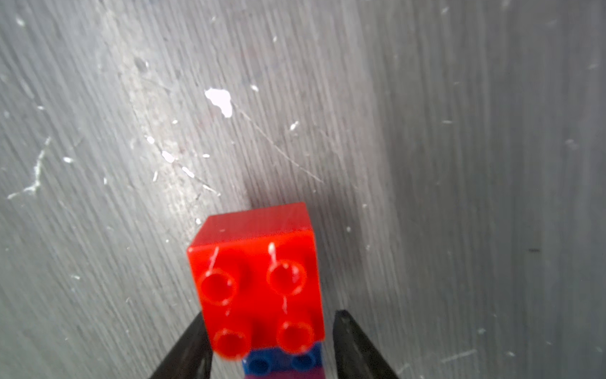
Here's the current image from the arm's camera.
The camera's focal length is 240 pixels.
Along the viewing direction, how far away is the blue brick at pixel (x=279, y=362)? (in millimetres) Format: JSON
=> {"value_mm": 87}
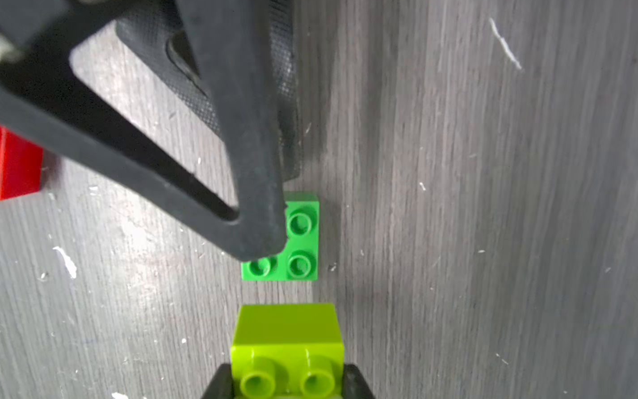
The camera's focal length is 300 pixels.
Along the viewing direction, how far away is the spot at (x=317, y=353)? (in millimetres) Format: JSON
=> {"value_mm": 84}
